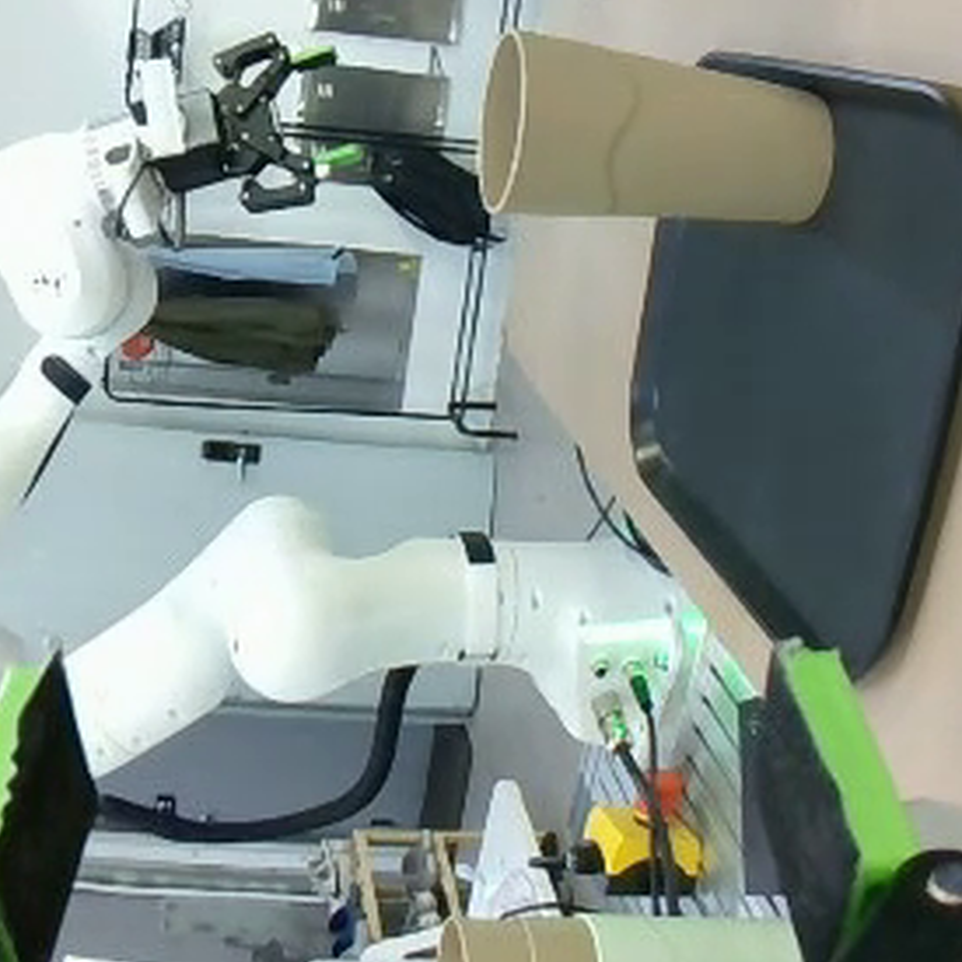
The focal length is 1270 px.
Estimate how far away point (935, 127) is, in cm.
48.2
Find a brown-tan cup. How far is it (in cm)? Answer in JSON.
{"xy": [592, 131], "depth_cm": 54.6}
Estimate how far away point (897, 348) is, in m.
0.509
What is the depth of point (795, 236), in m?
0.610
